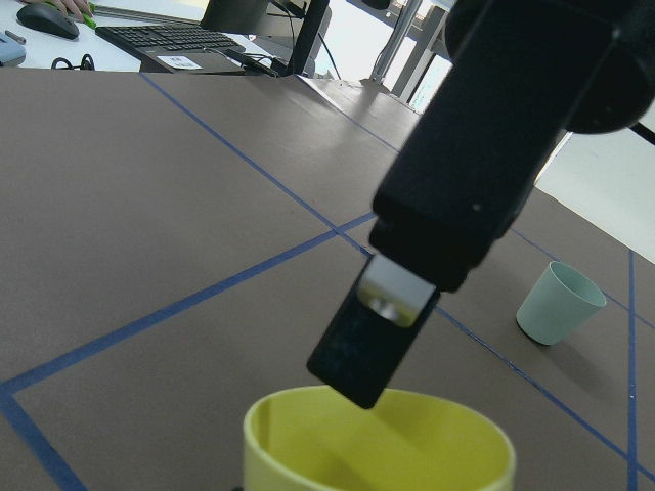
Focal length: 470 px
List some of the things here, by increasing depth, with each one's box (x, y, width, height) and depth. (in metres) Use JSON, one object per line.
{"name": "light green cup", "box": [516, 262, 91, 83], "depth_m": 0.566}
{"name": "black computer mouse", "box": [17, 3, 62, 36], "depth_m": 0.915}
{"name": "black keyboard", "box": [95, 25, 150, 34], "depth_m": 1.032}

